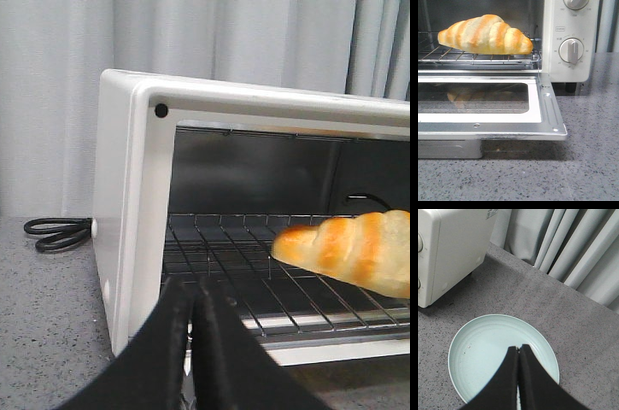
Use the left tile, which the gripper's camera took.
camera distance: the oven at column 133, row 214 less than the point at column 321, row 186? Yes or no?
yes

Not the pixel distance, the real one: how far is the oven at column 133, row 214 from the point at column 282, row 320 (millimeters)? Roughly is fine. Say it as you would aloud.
one hundred fifty-seven millimetres

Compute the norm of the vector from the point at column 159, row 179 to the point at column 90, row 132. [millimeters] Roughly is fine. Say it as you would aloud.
three hundred sixty-four millimetres

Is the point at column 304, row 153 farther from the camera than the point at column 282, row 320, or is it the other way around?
the point at column 304, row 153

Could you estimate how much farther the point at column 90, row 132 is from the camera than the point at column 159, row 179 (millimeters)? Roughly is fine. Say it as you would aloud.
three hundred twenty-nine millimetres

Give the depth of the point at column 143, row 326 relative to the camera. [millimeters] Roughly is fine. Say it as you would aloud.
eighty-six millimetres

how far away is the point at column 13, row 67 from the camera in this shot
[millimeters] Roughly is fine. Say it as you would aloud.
five hundred thirty-eight millimetres

